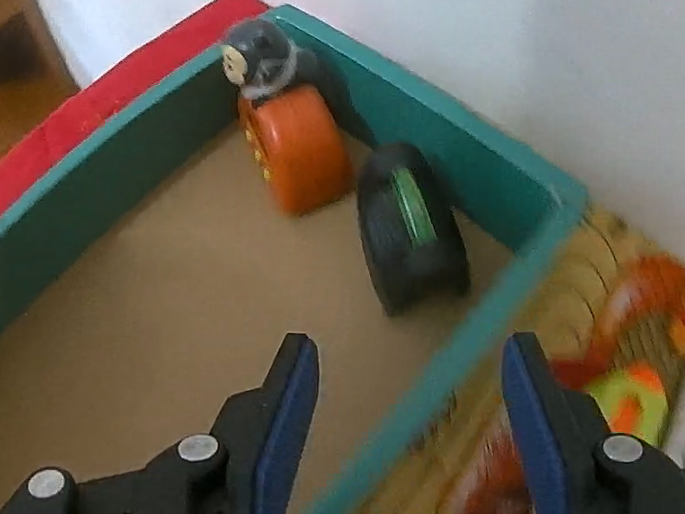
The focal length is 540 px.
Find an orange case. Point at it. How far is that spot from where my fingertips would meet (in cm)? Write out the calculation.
Where the fingertips would meet: pixel (404, 355), depth ≈ 12.9 cm
Orange case: pixel (292, 133), depth ≈ 21.7 cm
Forward = object depth - fingertip depth = 21.7 - 12.9 = 8.8 cm
Right of the fingertips ≈ -4.6 cm
Down from the fingertips ≈ -6.7 cm
Distance = √(forward² + right² + down²) = √(8.8² + (-4.6)² + (-6.7)²) = 12.0 cm
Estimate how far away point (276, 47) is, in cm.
21.5
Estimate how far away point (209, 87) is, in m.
0.244
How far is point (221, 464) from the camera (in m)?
0.072
